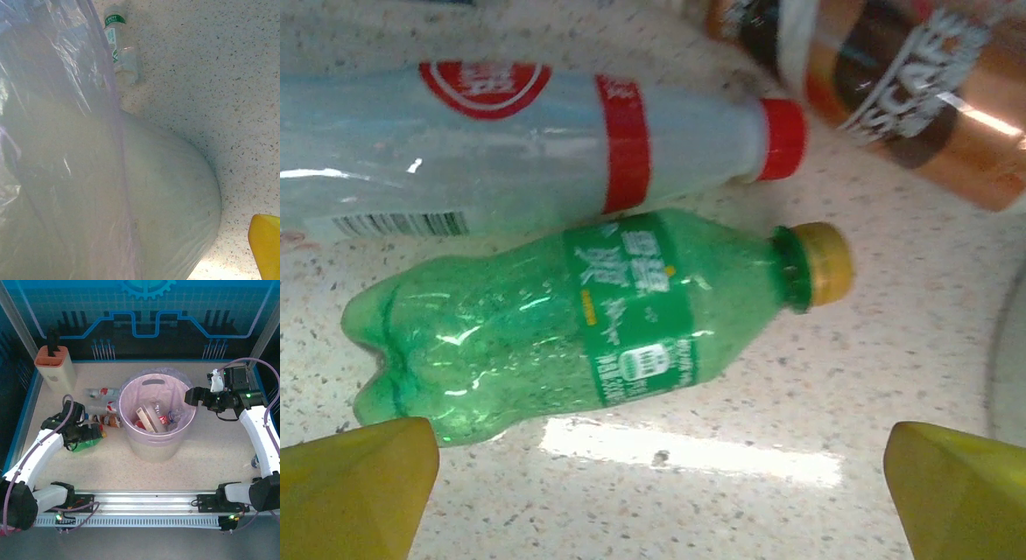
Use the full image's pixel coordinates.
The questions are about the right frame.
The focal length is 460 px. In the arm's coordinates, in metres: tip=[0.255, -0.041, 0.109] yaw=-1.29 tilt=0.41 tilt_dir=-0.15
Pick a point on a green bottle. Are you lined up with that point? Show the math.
Green bottle: at (595, 327)
Spot straight below the gripper: (633, 377)
Offset right in the image ≈ -0.011 m
Offset up in the image ≈ 0.017 m
Image right, in the arm's axes = (cos(yaw), sin(yaw)) = (cos(-1.29), sin(-1.29)) = (0.277, -0.961)
Image up, in the arm's axes = (-sin(yaw), cos(yaw)) = (0.961, 0.277)
Move = offset right × image right + offset up × image up = -0.011 × (0.277, -0.961) + 0.017 × (0.961, 0.277) = (0.013, 0.015) m
Goal = tip + move = (0.255, -0.041) + (0.013, 0.015) = (0.268, -0.026) m
Length of the move = √(0.013² + 0.015²) = 0.01985 m
Lined up (within 0.02 m)? 0.01985 < 0.02, so yes
